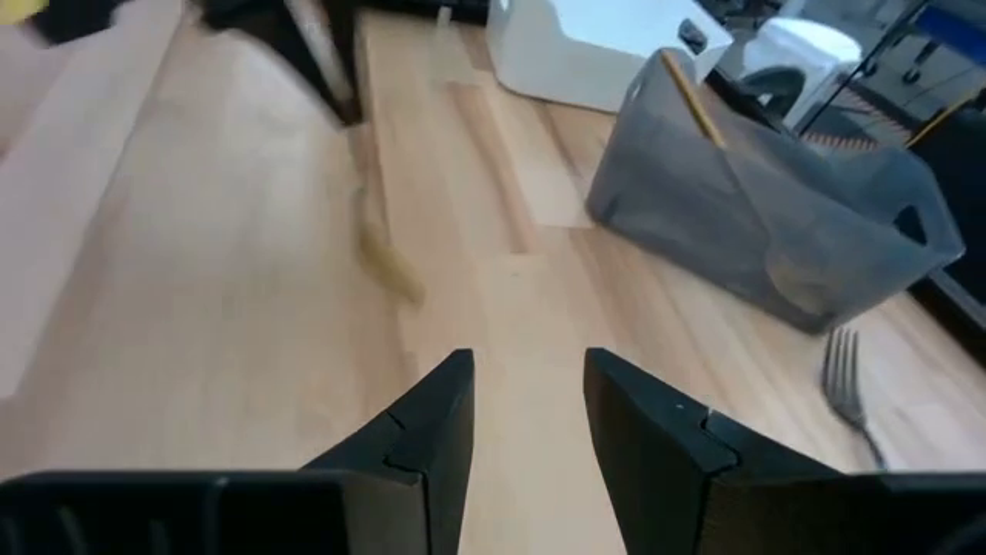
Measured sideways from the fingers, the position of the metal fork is 19.7 centimetres right.
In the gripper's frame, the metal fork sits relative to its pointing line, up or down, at 9.6 centimetres down.
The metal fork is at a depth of 29.3 centimetres.
